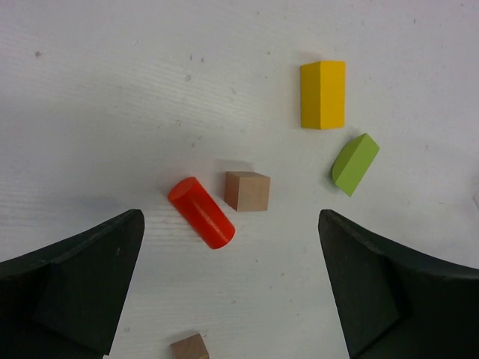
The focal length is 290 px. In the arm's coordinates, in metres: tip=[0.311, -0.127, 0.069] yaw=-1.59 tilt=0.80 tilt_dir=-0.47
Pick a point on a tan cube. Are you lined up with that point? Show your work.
Tan cube: at (247, 188)
Where the gripper would land if lowered vertically: (199, 208)
Gap right in the image ≈ 0.034 m
Gap up in the image ≈ 0.013 m
Image right, in the arm's axes = (cos(yaw), sin(yaw)) = (cos(-1.59), sin(-1.59)) = (-0.019, -1.000)
Image up, in the arm's axes = (-sin(yaw), cos(yaw)) = (1.000, -0.019)
Move = gap right × image right + gap up × image up = 0.034 × (-0.019, -1.000) + 0.013 × (1.000, -0.019) = (0.012, -0.034) m
New position = tip + move = (0.311, -0.127) + (0.012, -0.034) = (0.323, -0.161) m
Distance to move = √(0.012² + (-0.034)²) = 0.036 m
Lined up (within 0.02 m)? 0.036 ≥ 0.02, so no
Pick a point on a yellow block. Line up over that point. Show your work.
Yellow block: at (323, 78)
Where the gripper would land if lowered vertically: (199, 208)
Gap right in the image ≈ 0.093 m
Gap up in the image ≈ 0.092 m
Image right, in the arm's axes = (cos(yaw), sin(yaw)) = (cos(-1.59), sin(-1.59)) = (-0.019, -1.000)
Image up, in the arm's axes = (-sin(yaw), cos(yaw)) = (1.000, -0.019)
Move = gap right × image right + gap up × image up = 0.093 × (-0.019, -1.000) + 0.092 × (1.000, -0.019) = (0.090, -0.095) m
New position = tip + move = (0.311, -0.127) + (0.090, -0.095) = (0.401, -0.222) m
Distance to move = √(0.090² + (-0.095)²) = 0.131 m
Lined up to begin with (within 0.02 m)? 0.131 ≥ 0.02, so no
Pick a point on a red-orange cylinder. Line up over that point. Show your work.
Red-orange cylinder: at (190, 198)
Where the gripper would land if lowered vertically: (199, 208)
Gap right in the image ≈ -0.006 m
Gap up in the image ≈ 0.008 m
Image right, in the arm's axes = (cos(yaw), sin(yaw)) = (cos(-1.59), sin(-1.59)) = (-0.019, -1.000)
Image up, in the arm's axes = (-sin(yaw), cos(yaw)) = (1.000, -0.019)
Move = gap right × image right + gap up × image up = -0.006 × (-0.019, -1.000) + 0.008 × (1.000, -0.019) = (0.008, 0.006) m
New position = tip + move = (0.311, -0.127) + (0.008, 0.006) = (0.319, -0.121) m
Distance to move = √(0.008² + 0.006²) = 0.010 m
Lined up to begin with (within 0.02 m)? 0.010 < 0.02, so yes
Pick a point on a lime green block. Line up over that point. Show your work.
Lime green block: at (355, 158)
Where the gripper would land if lowered vertically: (199, 208)
Gap right in the image ≈ 0.141 m
Gap up in the image ≈ 0.031 m
Image right, in the arm's axes = (cos(yaw), sin(yaw)) = (cos(-1.59), sin(-1.59)) = (-0.019, -1.000)
Image up, in the arm's axes = (-sin(yaw), cos(yaw)) = (1.000, -0.019)
Move = gap right × image right + gap up × image up = 0.141 × (-0.019, -1.000) + 0.031 × (1.000, -0.019) = (0.028, -0.142) m
New position = tip + move = (0.311, -0.127) + (0.028, -0.142) = (0.339, -0.269) m
Distance to move = √(0.028² + (-0.142)²) = 0.145 m
Lined up to begin with (within 0.02 m)? 0.145 ≥ 0.02, so no
